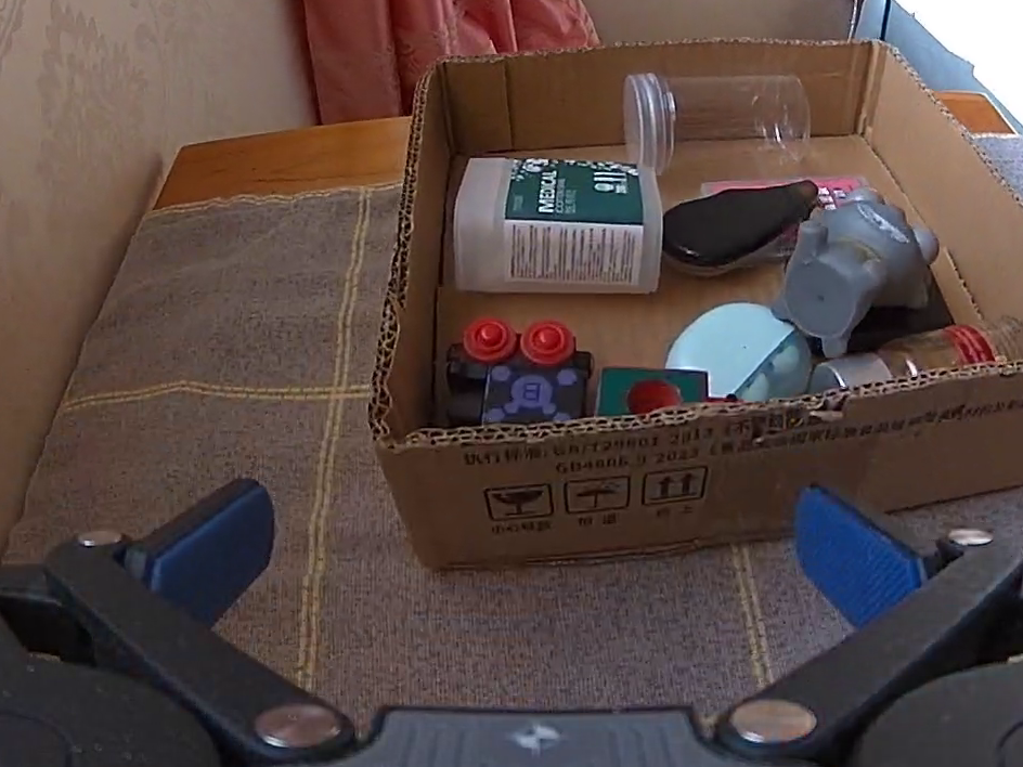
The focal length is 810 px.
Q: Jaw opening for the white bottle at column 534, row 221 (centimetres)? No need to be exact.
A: 8 centimetres
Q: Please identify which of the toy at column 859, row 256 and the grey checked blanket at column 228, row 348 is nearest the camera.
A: The toy
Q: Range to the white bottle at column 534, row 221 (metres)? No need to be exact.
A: 0.32 metres
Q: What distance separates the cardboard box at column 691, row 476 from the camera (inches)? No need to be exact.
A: 9 inches
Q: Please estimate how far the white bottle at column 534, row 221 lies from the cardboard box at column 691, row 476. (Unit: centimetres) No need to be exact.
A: 12 centimetres
